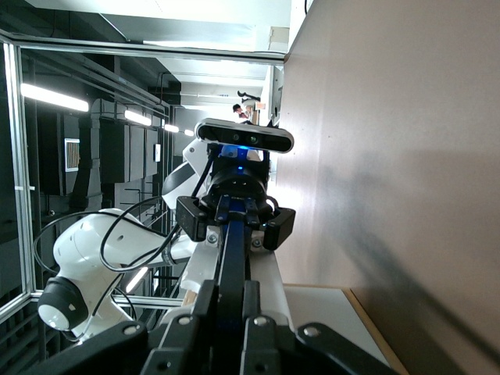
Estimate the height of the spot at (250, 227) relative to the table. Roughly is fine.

14 cm

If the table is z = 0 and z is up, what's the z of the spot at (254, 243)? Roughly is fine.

14 cm

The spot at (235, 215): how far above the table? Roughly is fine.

15 cm

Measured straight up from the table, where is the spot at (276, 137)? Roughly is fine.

12 cm

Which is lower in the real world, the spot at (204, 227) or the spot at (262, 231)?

The spot at (262, 231)

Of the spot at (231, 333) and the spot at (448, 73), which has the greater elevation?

The spot at (231, 333)

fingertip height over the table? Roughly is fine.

15 cm

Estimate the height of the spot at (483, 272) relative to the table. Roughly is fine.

0 cm

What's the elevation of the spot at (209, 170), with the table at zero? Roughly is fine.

19 cm

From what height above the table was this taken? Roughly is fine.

15 cm

